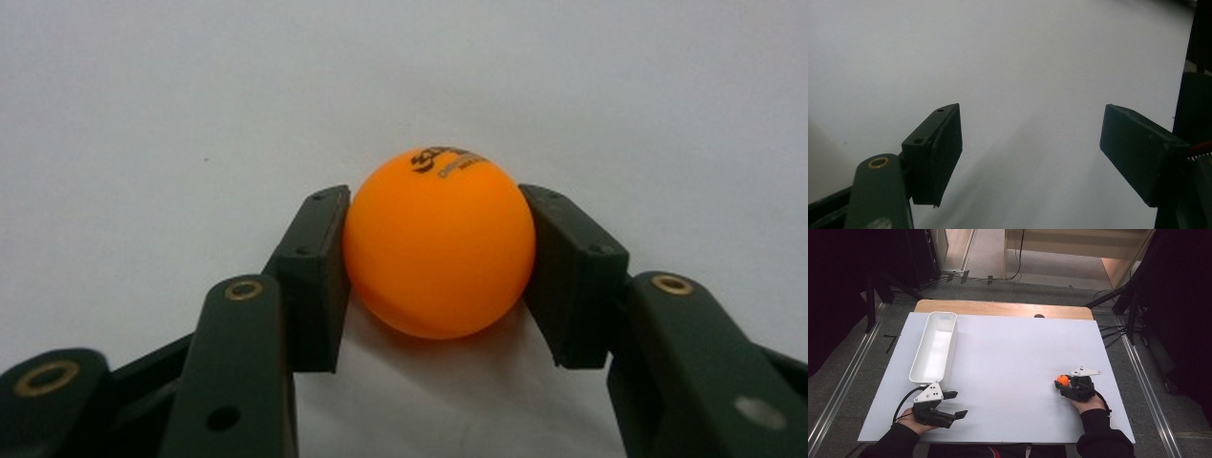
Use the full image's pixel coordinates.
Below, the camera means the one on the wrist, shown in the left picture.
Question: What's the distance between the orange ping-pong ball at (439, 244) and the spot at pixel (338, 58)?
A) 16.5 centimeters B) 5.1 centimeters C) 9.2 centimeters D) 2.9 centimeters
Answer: C

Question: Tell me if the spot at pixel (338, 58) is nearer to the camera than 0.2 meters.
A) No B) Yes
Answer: B

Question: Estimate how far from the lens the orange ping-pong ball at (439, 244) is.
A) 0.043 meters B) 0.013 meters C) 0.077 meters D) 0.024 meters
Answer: C

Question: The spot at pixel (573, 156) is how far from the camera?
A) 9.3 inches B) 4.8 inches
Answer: B

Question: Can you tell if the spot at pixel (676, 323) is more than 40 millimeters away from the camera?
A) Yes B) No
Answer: A

